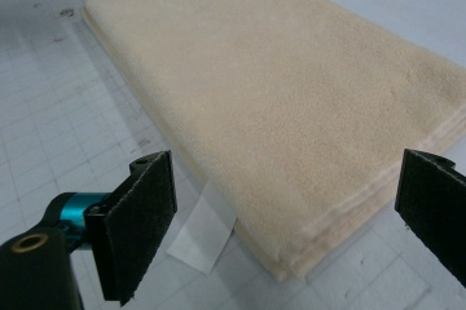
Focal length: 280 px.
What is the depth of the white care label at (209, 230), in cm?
17.0
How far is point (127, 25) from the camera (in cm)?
24.4
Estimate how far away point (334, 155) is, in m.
0.16
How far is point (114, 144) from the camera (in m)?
0.21
